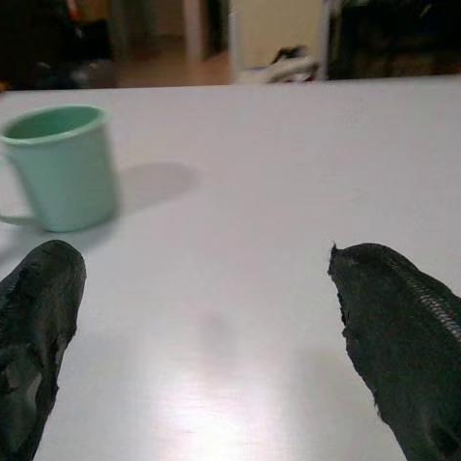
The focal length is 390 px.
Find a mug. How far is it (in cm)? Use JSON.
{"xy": [58, 147], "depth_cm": 27.2}
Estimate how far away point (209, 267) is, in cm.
26.7
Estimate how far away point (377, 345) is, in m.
0.081
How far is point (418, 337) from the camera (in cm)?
6.8
